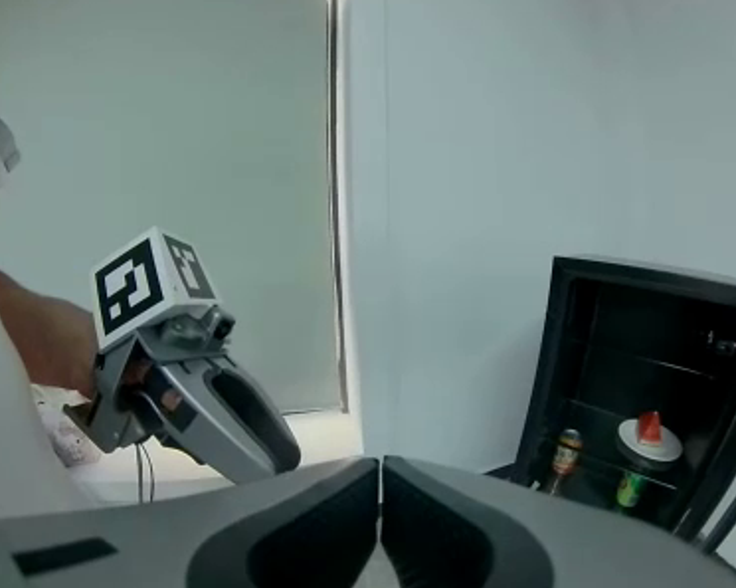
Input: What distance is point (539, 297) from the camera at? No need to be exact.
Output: 0.95 metres
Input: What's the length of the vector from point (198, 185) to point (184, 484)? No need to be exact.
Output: 0.98 metres
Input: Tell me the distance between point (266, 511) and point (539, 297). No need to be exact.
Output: 1.08 metres
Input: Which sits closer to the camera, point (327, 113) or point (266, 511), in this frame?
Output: point (266, 511)
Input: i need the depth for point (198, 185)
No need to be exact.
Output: 0.79 metres
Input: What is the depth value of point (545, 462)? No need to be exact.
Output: 0.62 metres
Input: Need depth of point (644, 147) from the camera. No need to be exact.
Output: 0.78 metres
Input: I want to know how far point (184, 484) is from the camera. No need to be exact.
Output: 0.85 metres
